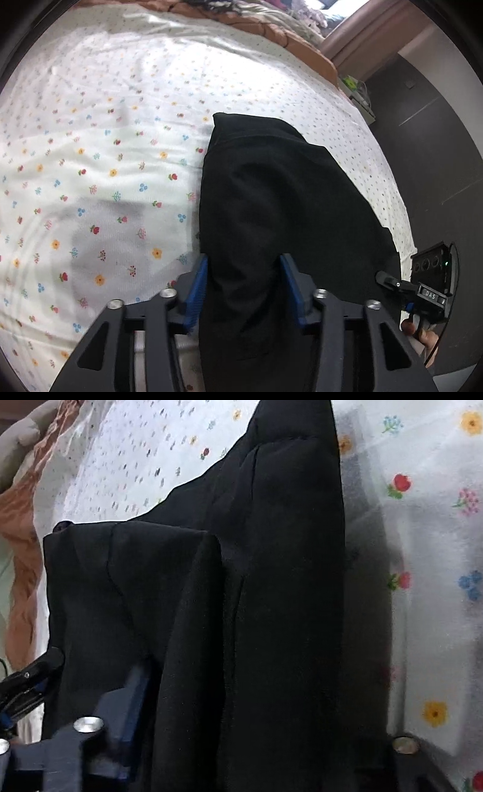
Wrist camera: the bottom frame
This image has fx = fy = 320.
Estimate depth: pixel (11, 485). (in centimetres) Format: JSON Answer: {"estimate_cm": 94.8}
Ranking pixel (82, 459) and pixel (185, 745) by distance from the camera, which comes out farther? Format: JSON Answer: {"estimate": "pixel (82, 459)"}
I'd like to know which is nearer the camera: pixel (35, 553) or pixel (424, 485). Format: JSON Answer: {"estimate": "pixel (424, 485)"}
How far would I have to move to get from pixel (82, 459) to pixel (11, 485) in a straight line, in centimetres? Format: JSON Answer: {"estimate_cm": 66.7}
